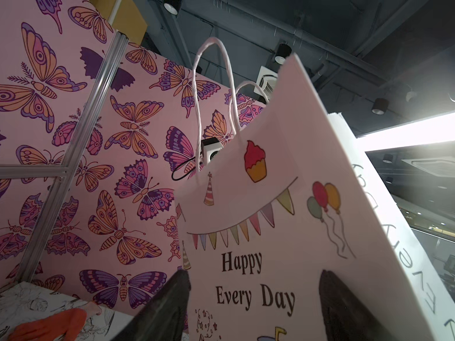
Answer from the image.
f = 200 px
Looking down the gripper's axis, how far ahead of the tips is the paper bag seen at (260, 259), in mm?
20 mm.
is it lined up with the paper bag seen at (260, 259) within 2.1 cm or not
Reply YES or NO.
YES.
